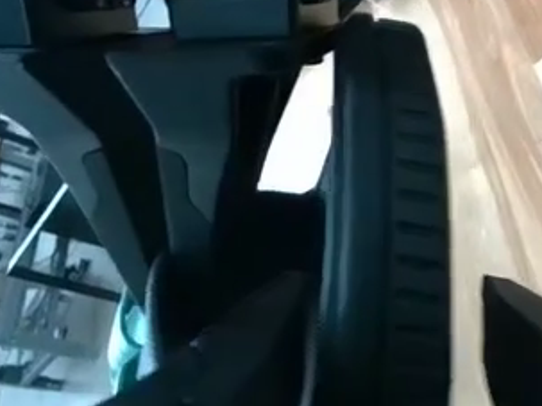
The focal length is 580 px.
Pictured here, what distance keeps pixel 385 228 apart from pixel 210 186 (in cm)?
5.1

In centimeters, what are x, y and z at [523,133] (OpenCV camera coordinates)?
(15.2, -4.2, 33.3)

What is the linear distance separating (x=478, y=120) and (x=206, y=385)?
0.34 meters

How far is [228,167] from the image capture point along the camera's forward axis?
0.12 meters

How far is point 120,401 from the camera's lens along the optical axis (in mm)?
64

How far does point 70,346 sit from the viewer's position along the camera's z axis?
11.813ft

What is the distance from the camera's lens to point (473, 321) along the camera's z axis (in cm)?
32.4

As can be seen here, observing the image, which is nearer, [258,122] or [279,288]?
[279,288]

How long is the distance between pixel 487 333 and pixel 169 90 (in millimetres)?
74

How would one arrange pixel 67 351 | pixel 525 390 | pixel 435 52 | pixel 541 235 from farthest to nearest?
pixel 67 351, pixel 435 52, pixel 541 235, pixel 525 390

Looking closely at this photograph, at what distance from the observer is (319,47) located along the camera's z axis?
0.343 feet

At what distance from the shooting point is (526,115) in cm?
33.5

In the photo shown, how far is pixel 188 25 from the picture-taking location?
105 millimetres

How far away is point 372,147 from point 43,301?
156.95 inches

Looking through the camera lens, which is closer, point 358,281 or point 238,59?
point 358,281

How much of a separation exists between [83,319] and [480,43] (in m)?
3.88

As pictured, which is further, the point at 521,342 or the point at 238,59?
the point at 238,59

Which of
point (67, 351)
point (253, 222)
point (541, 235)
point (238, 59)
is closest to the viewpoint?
point (238, 59)

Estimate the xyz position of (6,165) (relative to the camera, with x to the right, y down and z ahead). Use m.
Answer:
(-1.710, -0.246, 4.044)

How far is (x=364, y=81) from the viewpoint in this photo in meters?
0.09

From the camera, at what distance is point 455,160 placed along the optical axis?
1.233ft

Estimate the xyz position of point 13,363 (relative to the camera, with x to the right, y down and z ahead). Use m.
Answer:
(-1.581, 1.002, 3.831)

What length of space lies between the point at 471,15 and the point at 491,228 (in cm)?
16.9
